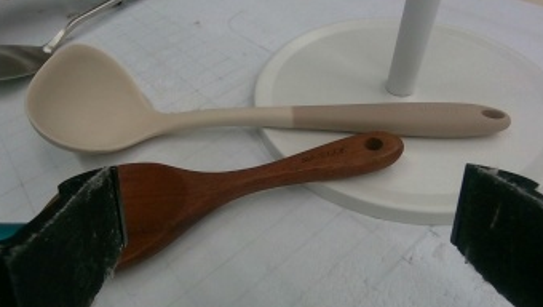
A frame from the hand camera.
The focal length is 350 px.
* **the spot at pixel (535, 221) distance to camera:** 0.071 metres
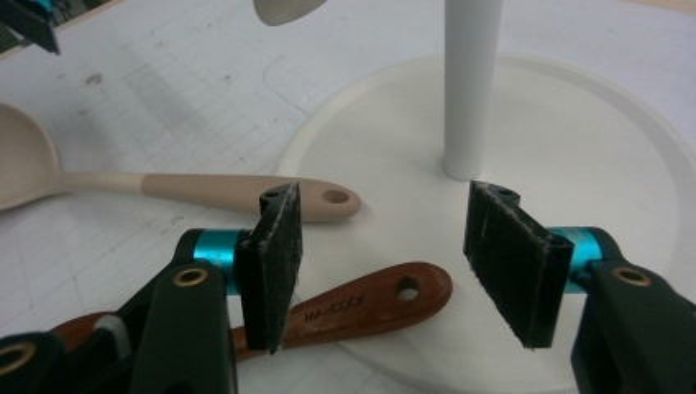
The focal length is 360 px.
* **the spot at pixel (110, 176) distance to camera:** 0.215 metres
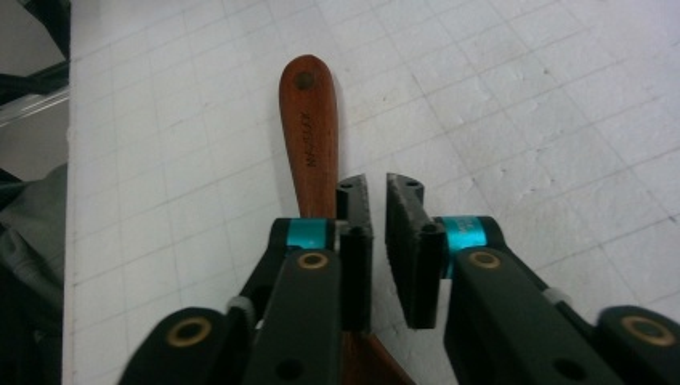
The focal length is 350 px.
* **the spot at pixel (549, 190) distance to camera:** 0.120 metres
